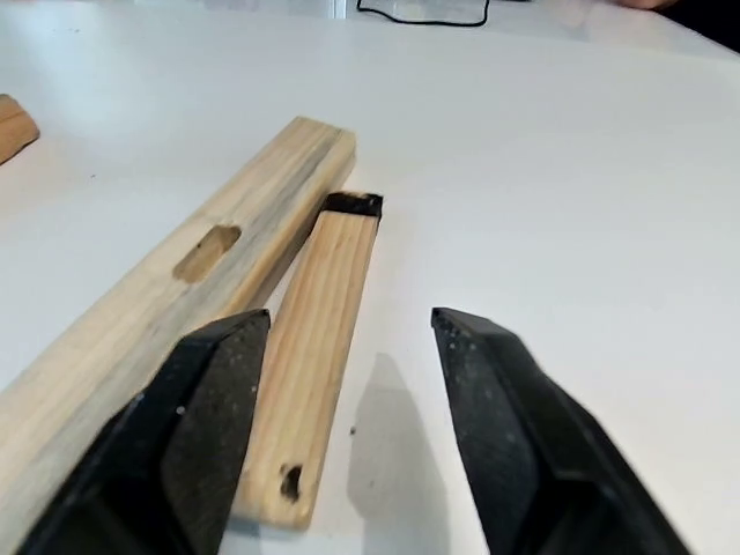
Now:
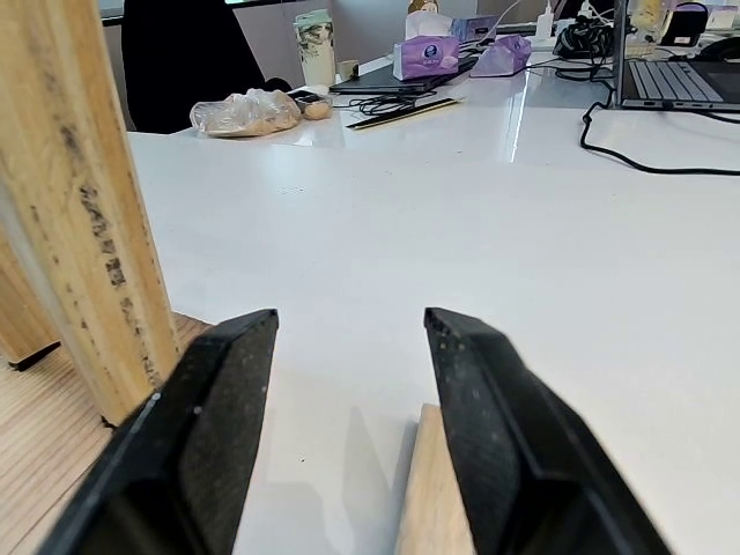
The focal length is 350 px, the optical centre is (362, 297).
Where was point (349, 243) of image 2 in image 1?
[150, 54]
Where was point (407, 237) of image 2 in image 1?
[212, 47]
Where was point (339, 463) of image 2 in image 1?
[151, 166]
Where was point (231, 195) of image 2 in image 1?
[6, 39]
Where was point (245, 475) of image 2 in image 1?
on the gripper
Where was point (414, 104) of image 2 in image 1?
out of view
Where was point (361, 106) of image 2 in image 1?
out of view
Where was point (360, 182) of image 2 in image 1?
[159, 15]
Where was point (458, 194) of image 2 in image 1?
[263, 21]
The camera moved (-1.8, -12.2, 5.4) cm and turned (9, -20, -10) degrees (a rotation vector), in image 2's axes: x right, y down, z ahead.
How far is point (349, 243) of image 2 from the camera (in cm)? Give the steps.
Match in image 1: (150, 54)
Lens distortion: small
With the camera's turn undone = (150, 54) rotated by (-9, 20, 10) degrees = (334, 132)
Shift in y = 132 − 243 = -111 px
Pixels from centre = 132 − 297 = -165 px
Depth = (focal length × move down − pixels from centre × move ahead) ÷ shift = (350 × (-12.2) − (-165) × 5.4) ÷ (-111) = (-4270 − (-891)) ÷ (-111) = -3379 ÷ (-111) = 30.4 cm
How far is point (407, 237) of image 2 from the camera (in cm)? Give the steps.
Match in image 1: (212, 47)
Lens distortion: small
With the camera's turn undone = (212, 47) rotated by (-9, 20, 10) degrees = (383, 125)
Shift in y = 125 − 237 = -112 px
Pixels from centre = 125 − 297 = -172 px
Depth = (focal length × move down − pixels from centre × move ahead) ÷ shift = (350 × (-12.2) − (-172) × 5.4) ÷ (-112) = (-4270 − (-928.8)) ÷ (-112) = -3341.2 ÷ (-112) = 29.8 cm
